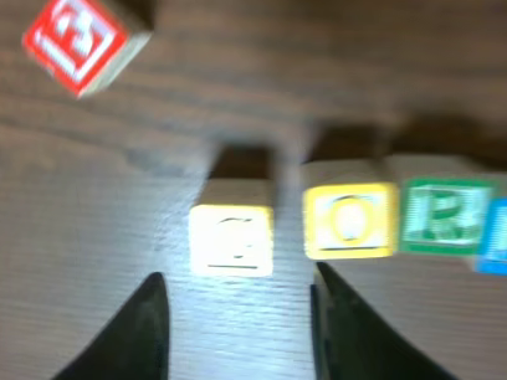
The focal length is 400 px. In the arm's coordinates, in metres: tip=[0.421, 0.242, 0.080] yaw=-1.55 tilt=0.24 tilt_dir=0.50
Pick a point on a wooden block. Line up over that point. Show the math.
Wooden block: pixel (231, 211)
Going straight down, the gripper lands at: (248, 212)
Gap right in the image ≈ -0.006 m
Gap up in the image ≈ 0.000 m
Image right, in the arm's axes = (cos(yaw), sin(yaw)) = (cos(-1.55), sin(-1.55)) = (0.021, -1.000)
Image up, in the arm's axes = (-sin(yaw), cos(yaw)) = (1.000, 0.021)
Move = gap right * image right + gap up * image up = -0.006 * (0.021, -1.000) + 0.000 * (1.000, 0.021) = (0.000, 0.006) m
Target = tip + move = (0.421, 0.242) + (0.000, 0.006) = (0.421, 0.248) m
Distance to move = sqrt(0.000^2 + 0.006^2) = 0.006 m
Lined up to begin with (within 0.02 m)? 0.006 < 0.02, so yes
